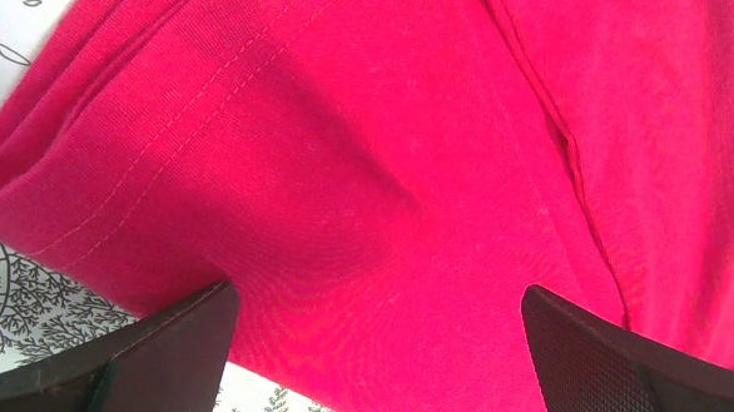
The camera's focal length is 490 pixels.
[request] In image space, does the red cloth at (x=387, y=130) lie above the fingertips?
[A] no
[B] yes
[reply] [B]
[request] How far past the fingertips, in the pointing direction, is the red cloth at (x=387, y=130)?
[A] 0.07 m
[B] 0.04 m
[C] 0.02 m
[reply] [B]
